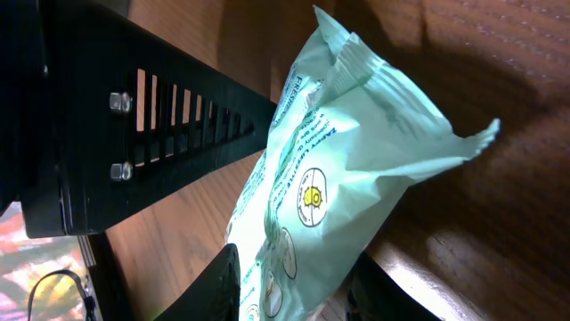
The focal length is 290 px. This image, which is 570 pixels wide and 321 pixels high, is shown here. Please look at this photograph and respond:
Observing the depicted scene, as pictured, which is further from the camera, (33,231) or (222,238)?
(222,238)

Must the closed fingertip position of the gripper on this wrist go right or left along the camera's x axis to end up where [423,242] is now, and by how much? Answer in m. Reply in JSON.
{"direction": "right", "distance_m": 0.045}

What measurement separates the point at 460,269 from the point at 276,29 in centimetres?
11.7

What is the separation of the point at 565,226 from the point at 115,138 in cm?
11.7

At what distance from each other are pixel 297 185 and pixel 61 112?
63 mm

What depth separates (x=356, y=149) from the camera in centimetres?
7.6

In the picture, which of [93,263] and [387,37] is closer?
[387,37]

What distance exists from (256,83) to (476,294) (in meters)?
0.120

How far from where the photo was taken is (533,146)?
7.1cm

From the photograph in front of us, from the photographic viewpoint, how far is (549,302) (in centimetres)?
7.1

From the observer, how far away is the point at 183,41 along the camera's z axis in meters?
0.195

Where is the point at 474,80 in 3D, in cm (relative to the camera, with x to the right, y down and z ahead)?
(5.3, -2.2, 7.9)

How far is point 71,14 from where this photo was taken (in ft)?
0.212

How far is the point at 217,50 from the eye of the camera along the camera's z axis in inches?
6.56

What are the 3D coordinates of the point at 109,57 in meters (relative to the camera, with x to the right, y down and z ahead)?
(-0.044, -0.026, 0.072)

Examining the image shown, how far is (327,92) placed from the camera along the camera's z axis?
0.089 meters

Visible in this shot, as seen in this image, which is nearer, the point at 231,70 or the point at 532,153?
the point at 532,153

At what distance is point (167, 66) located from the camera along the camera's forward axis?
0.278 feet

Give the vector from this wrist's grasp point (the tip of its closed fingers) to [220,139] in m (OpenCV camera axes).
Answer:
(-0.024, -0.042, 0.016)

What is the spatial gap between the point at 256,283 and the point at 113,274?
1.108 feet

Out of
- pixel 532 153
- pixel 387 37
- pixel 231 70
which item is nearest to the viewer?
pixel 532 153

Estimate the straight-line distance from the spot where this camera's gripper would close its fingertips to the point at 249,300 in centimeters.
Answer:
2.0

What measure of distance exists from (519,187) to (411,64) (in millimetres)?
46

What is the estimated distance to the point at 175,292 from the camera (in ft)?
0.769

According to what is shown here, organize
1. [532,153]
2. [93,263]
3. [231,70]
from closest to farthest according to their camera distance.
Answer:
[532,153] < [231,70] < [93,263]

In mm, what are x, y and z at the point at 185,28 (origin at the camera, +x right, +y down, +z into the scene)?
(-65, -88, 193)

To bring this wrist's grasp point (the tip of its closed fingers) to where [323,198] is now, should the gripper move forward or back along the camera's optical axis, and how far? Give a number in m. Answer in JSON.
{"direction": "back", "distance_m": 0.017}
